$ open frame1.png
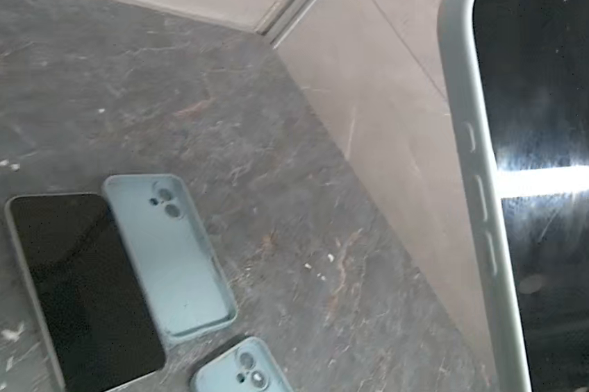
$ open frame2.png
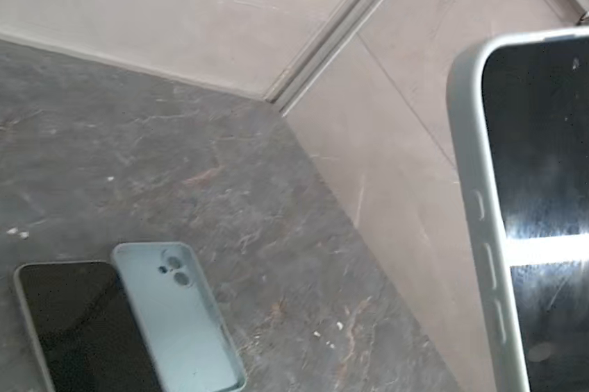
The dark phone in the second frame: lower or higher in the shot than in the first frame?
lower
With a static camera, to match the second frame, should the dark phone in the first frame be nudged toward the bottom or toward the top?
toward the bottom
